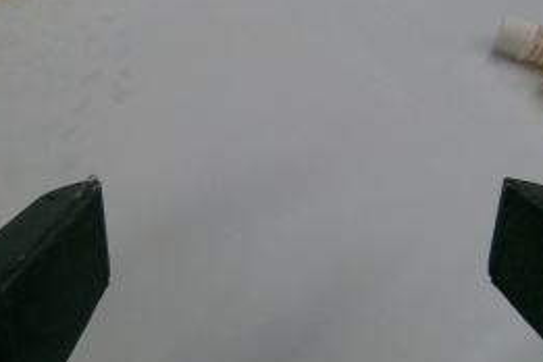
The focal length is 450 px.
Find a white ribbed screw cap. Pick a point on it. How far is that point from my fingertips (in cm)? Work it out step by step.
Where the fingertips would meet: pixel (288, 204), depth ≈ 11.4 cm
White ribbed screw cap: pixel (516, 34), depth ≈ 23.6 cm
Ahead = object depth − fingertip depth = 23.6 − 11.4 = 12.2 cm
Right of the fingertips ≈ 13.1 cm
Down from the fingertips ≈ -8.2 cm
Straight-line distance = √(ahead² + right² + down²) = √(12.2² + 13.1² + (-8.2)²) = 19.7 cm
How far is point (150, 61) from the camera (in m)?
0.276
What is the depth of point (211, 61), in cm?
27.1
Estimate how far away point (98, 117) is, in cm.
24.6
